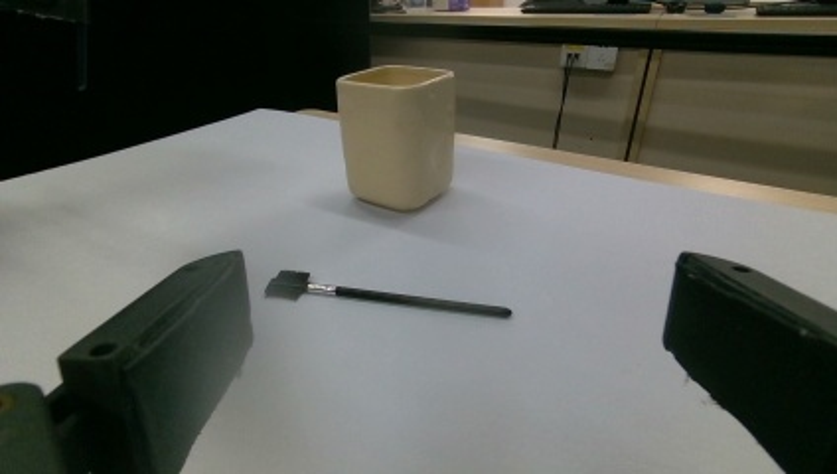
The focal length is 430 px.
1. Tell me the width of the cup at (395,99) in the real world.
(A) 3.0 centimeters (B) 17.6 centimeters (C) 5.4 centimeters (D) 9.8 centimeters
D
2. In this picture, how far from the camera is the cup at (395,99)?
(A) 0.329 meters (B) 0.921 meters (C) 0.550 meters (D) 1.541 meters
A
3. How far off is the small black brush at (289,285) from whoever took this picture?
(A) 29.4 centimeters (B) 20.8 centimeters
A
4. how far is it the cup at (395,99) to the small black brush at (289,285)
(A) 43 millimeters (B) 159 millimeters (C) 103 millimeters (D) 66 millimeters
B
